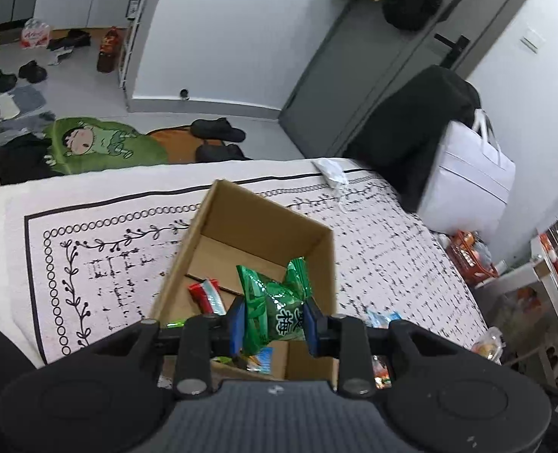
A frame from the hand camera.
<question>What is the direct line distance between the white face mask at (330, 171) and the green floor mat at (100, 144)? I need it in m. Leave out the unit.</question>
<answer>0.922</answer>
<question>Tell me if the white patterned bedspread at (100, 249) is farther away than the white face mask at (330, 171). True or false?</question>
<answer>false</answer>
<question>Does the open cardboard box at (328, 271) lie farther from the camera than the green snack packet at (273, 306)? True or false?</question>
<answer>true</answer>
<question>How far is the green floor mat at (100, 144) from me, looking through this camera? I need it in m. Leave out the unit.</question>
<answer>0.927</answer>
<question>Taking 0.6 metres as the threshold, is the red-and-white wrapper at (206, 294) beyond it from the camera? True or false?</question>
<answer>false</answer>
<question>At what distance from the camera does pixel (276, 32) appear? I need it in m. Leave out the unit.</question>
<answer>1.162</answer>
